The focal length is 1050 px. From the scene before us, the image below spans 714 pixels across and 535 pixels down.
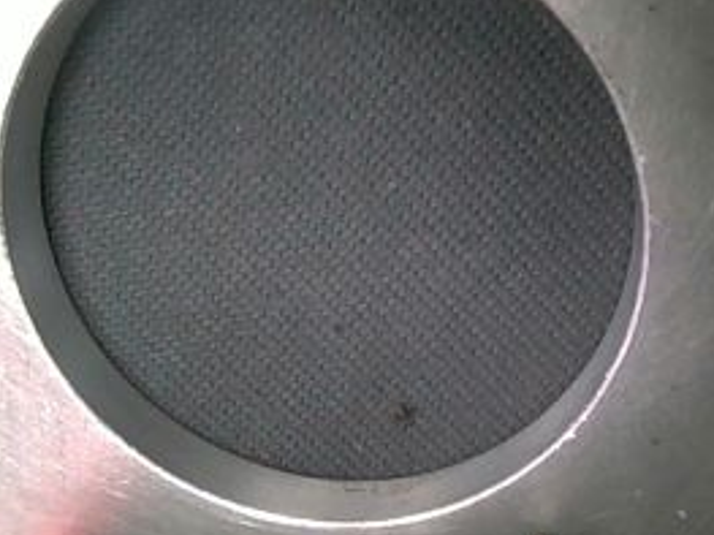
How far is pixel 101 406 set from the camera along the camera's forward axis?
0.311 feet

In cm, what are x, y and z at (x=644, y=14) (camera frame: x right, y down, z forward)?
(2.1, -1.8, 7.5)

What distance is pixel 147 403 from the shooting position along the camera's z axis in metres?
0.10

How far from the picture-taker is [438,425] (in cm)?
9.6

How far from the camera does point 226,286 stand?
0.310ft

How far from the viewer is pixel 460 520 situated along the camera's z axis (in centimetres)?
9.2

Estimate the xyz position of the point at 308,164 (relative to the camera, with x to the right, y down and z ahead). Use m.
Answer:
(-0.004, -0.008, 0.090)

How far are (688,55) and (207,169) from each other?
40 mm

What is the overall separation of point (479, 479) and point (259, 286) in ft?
0.09

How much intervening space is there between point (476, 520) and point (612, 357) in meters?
0.02

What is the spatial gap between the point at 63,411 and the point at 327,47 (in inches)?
1.52

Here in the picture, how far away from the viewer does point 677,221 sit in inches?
3.16

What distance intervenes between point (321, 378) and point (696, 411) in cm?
3.4

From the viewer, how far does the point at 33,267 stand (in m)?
0.09

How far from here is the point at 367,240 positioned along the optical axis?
3.59 inches

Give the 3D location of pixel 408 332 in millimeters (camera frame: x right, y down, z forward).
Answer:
(5, 6, 93)

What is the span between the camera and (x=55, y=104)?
0.09 metres

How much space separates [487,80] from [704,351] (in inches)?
1.12
